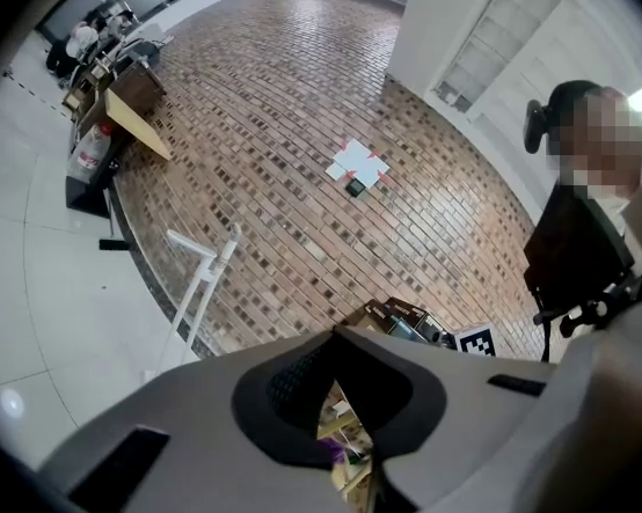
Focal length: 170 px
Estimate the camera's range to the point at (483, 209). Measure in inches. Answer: 36.0 inches
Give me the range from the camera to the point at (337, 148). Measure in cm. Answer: 95.2 centimeters
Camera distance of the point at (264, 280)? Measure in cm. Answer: 92.9 centimeters
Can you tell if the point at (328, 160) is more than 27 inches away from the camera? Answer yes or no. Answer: yes
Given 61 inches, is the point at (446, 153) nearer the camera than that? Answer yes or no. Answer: yes
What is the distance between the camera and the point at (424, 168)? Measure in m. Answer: 0.936 meters
